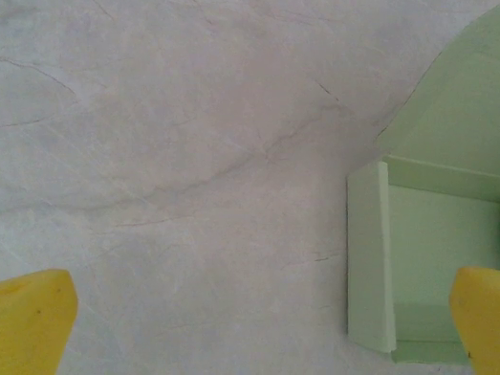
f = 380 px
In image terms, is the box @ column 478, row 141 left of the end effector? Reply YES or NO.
NO
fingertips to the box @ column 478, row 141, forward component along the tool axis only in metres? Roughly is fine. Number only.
0.12
